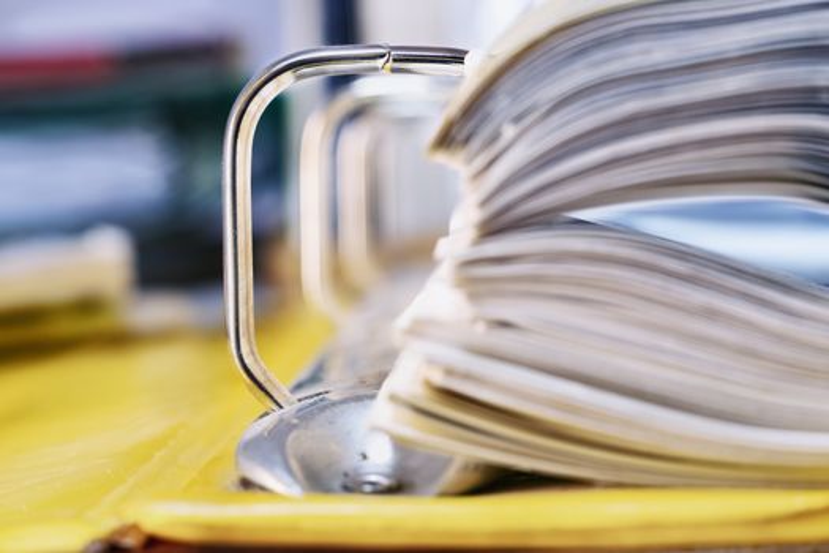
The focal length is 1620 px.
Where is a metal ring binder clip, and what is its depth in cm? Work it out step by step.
Position in the image: (340, 413)
Edges: (299, 52), (327, 492)
Span in the image = √((327 − 299)² + (492 − 52)²) = 441 px
Physical span ≈ 4.9 cm
Distance = focal length × physical span ÷ span in the image = 1620 × 4.9 ÷ 441 = 18.0 cm
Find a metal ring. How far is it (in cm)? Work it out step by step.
Position in the image: (242, 177)
Edges: (236, 361), (343, 48)
Span in the image = √((343 − 236)² + (361 − 48)²) = 331 px
Physical span ≈ 3.8 cm
Distance = focal length × physical span ÷ span in the image = 1620 × 3.8 ÷ 331 = 18.6 cm
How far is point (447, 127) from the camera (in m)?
0.17
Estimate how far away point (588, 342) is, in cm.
16.5
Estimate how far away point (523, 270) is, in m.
0.17
